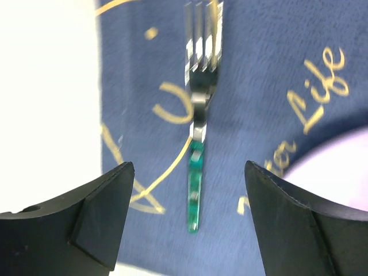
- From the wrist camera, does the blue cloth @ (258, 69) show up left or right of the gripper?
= right
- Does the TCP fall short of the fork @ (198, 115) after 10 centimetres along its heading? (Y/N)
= N
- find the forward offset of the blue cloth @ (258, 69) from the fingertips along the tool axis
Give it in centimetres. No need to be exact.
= 5
